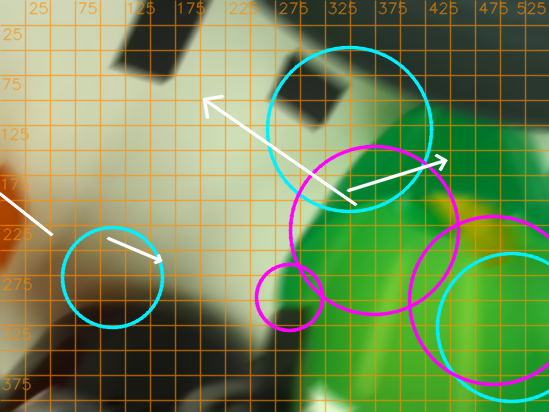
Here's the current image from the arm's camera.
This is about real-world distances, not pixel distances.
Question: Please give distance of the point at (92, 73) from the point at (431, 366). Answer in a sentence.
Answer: The point at (92, 73) and the point at (431, 366) sit about 146 millimetres from each other.

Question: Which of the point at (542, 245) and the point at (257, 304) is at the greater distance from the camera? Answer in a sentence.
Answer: Measured from the camera, the farther of the point at (542, 245) and the point at (257, 304) is the point at (257, 304).

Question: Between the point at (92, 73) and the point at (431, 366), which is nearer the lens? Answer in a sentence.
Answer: The point at (431, 366) and the point at (92, 73) differ in depth, and the closer of them is the point at (431, 366).

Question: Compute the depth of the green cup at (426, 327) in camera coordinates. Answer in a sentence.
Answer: The green cup at (426, 327) appears at a camera distance of 235 millimetres.

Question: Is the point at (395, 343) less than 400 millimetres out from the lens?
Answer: Yes

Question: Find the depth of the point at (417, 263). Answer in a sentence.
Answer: The z-distance from the camera to the point at (417, 263) is 252 millimetres.

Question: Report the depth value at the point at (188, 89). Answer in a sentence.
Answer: The point at (188, 89) lies at roughly 263 millimetres from the camera.

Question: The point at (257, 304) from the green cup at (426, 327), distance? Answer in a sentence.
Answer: The green cup at (426, 327) lies at a distance from the point at (257, 304) of about 87 millimetres.

